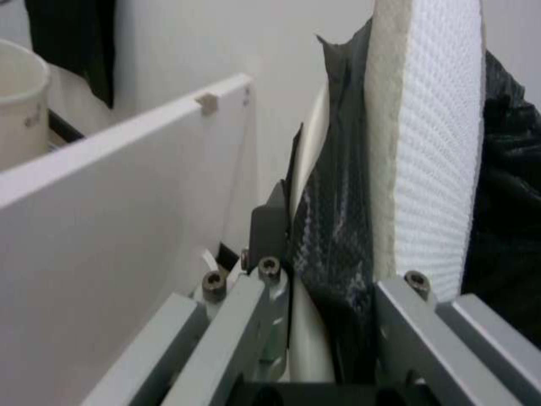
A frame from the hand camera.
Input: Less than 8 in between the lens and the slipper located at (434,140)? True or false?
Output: True.
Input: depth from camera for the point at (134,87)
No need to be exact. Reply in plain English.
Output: The point at (134,87) is at a depth of 29 in.
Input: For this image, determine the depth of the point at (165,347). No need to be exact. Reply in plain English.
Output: The depth of the point at (165,347) is 3 in.
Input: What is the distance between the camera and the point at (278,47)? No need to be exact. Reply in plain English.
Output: The distance between the lens and the point at (278,47) is 22 in.
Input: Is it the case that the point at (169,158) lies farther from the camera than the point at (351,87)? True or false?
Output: True.
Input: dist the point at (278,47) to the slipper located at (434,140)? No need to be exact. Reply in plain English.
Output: distance from the point at (278,47) to the slipper located at (434,140) is roughly 20 in
